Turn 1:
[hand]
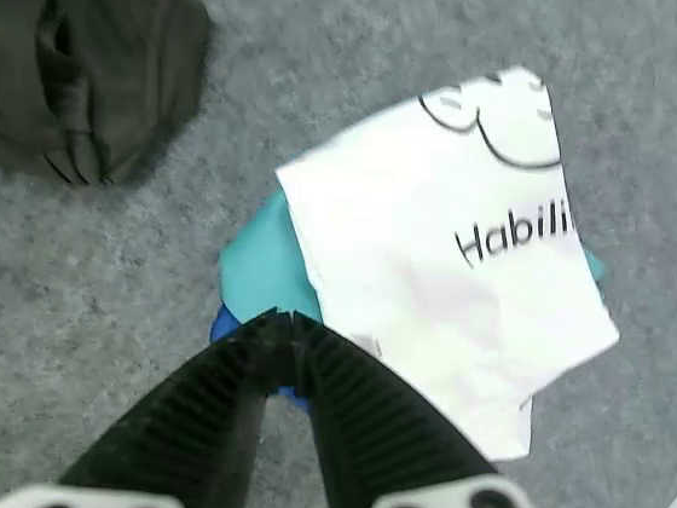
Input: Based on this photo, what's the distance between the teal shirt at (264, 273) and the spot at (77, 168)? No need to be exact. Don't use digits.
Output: nine centimetres
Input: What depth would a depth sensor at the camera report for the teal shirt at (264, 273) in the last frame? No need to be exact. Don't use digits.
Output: twenty-four centimetres
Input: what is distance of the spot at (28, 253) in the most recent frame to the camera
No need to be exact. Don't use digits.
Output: twenty-four centimetres
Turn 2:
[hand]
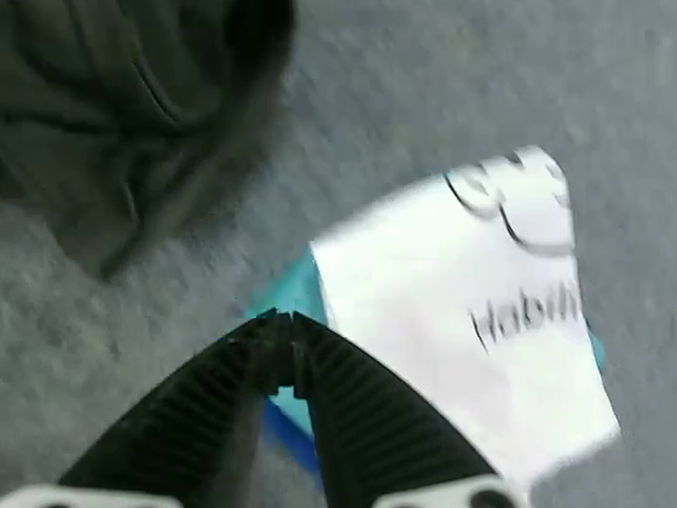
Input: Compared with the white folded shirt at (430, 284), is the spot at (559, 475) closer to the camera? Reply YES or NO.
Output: NO
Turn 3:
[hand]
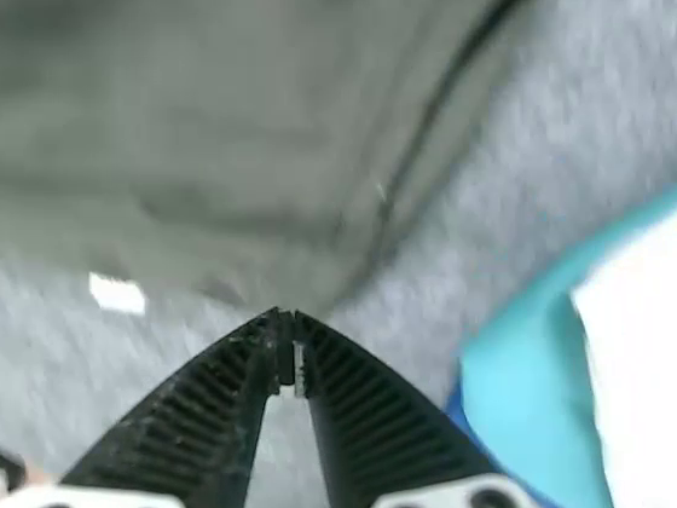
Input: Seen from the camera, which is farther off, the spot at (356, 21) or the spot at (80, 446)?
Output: the spot at (80, 446)
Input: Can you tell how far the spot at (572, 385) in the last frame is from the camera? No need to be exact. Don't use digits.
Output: eighteen centimetres
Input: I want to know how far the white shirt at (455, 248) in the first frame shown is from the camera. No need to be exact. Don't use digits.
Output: twenty-four centimetres
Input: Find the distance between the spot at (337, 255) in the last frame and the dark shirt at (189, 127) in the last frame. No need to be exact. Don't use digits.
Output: seven centimetres
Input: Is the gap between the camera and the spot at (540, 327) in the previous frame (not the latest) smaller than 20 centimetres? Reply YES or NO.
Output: NO
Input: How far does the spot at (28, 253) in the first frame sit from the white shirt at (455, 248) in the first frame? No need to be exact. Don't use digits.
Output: nineteen centimetres
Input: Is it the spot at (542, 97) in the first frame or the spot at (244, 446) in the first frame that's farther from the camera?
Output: the spot at (542, 97) in the first frame
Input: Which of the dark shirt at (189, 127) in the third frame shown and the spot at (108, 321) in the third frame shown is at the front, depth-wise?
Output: the dark shirt at (189, 127) in the third frame shown
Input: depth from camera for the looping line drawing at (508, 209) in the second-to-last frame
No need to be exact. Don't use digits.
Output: twenty-six centimetres
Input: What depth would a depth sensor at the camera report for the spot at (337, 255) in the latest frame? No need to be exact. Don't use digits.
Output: twenty centimetres
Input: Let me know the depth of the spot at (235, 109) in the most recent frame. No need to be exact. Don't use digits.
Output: eighteen centimetres
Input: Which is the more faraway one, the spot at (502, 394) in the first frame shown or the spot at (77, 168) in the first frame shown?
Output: the spot at (502, 394) in the first frame shown
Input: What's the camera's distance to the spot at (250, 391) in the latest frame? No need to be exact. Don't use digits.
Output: eleven centimetres
